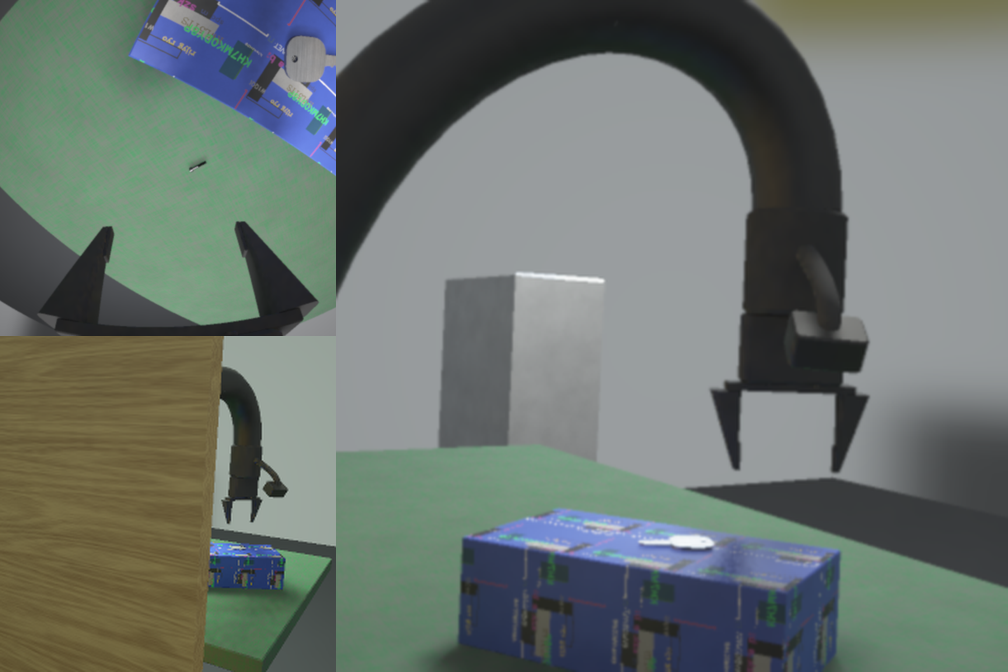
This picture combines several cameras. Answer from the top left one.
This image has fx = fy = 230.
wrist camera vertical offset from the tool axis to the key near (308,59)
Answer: 0.086 m up
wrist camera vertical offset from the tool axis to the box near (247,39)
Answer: 0.092 m up
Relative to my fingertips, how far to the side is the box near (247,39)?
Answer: 0.038 m to the right
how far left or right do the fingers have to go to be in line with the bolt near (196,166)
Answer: 0.023 m to the right
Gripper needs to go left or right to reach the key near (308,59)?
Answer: Right
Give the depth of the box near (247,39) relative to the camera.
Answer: ~0.101 m
